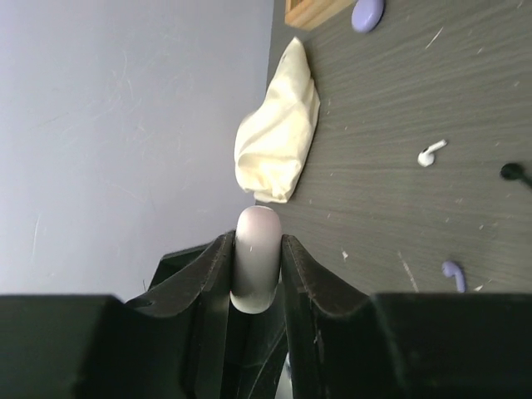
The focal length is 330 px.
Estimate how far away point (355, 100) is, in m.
0.471
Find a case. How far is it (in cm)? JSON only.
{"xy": [256, 258], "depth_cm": 13.0}
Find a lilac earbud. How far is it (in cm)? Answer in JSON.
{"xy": [453, 274], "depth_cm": 32.0}
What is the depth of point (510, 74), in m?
0.290
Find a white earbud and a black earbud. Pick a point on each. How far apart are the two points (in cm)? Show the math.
White earbud: at (429, 154), depth ≈ 35.3 cm
Black earbud: at (515, 172), depth ≈ 27.4 cm
Gap in the image plane ≈ 4.3 cm
Depth gap = 35.3 - 27.4 = 7.9 cm
Straight-line distance = √(gap in the image plane² + depth gap²) = √(4.3² + 7.9²) = 9.0 cm
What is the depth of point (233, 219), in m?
0.805
